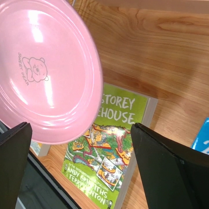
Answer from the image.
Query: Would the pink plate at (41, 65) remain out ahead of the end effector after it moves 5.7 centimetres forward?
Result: Yes
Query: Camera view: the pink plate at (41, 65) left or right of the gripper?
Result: Left
